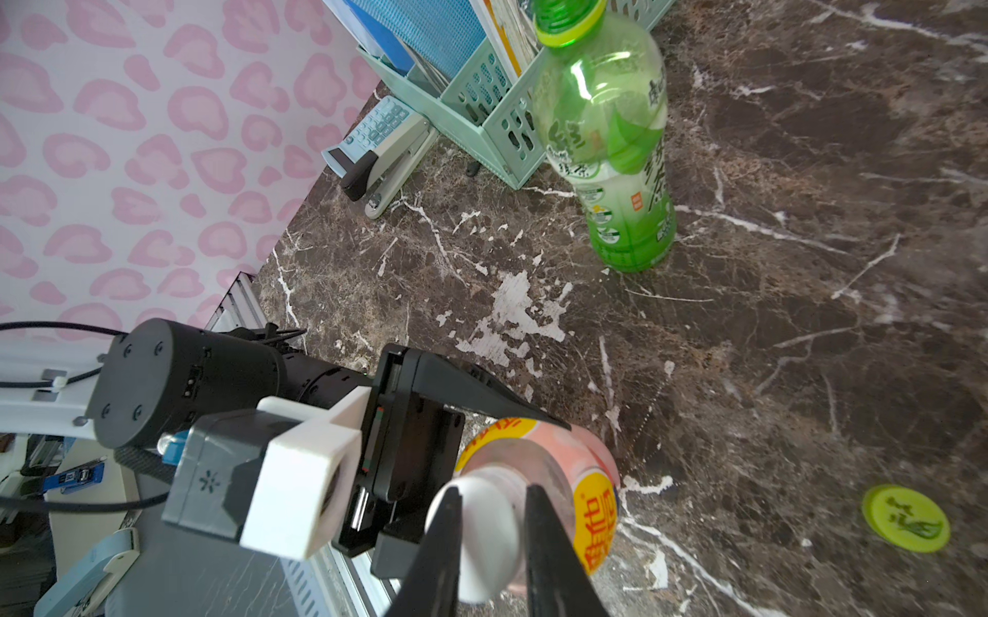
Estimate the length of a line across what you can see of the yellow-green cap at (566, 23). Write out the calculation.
Physical size ≈ 2.6 cm
Opposite edges: (534, 23), (596, 23)
Size in pixels = 596 - 534 = 62 px
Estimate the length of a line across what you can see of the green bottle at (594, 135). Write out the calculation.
Physical size ≈ 6.3 cm
Opposite edges: (541, 139), (664, 130)
Size in pixels = sqrt((664 - 541)^2 + (139 - 130)^2) = 123 px
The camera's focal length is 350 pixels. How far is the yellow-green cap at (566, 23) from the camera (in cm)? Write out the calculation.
Distance = focal length * physical size / size in pixels = 350 * 2.6 / 62 = 14.7 cm
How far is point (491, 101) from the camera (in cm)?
40.6
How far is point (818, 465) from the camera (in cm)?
22.0
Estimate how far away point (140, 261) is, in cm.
56.5
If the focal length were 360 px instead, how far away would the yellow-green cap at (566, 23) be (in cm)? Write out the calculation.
Distance = focal length * physical size / size in pixels = 360 * 2.6 / 62 = 15.1 cm
